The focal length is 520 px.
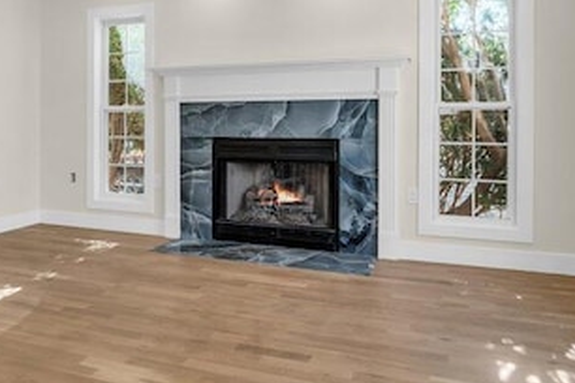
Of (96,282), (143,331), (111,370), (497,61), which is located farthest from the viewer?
(497,61)

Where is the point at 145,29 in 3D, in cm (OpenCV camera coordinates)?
(-145, -166, 502)

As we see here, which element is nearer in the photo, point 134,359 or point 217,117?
point 134,359

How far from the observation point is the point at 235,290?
367 centimetres

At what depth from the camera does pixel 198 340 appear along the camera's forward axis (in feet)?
9.22

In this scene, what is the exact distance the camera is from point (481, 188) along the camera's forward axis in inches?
182

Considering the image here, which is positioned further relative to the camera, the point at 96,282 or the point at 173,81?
the point at 173,81

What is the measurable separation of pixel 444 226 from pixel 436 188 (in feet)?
1.00

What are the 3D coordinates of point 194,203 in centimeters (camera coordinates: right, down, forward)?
(-93, 11, 507)

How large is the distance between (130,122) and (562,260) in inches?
157

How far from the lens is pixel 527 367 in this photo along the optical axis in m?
2.78

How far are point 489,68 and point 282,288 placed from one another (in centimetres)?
245

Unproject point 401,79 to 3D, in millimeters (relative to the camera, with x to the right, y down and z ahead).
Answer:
(914, -952, 4510)

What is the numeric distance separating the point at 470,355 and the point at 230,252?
2.27m

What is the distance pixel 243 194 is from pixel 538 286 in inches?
96.0

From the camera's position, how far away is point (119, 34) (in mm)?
5251

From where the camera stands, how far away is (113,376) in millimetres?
2360

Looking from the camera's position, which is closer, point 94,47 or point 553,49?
point 553,49

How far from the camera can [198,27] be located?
4.90m

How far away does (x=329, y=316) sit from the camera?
3273mm

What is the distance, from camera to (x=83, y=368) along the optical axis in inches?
94.7

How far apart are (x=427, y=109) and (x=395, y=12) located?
0.86 metres

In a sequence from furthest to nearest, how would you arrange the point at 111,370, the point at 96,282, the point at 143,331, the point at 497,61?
1. the point at 497,61
2. the point at 96,282
3. the point at 143,331
4. the point at 111,370
